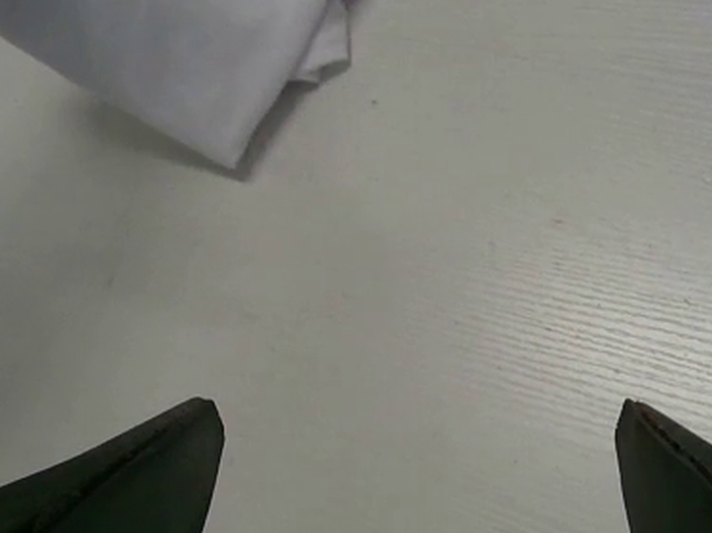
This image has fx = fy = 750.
If I'm looking through this camera, how far away is the surface at (31, 304)? ~19.2 in
What distance is the surface at (120, 365) from the camera at? ~17.2 in
Based on this photo, what's the distance between the surface at (40, 429) and the surface at (204, 67)? ~9.0 in
how far past the surface at (655, 441) is the surface at (356, 213), depth-wise ~11.1 in
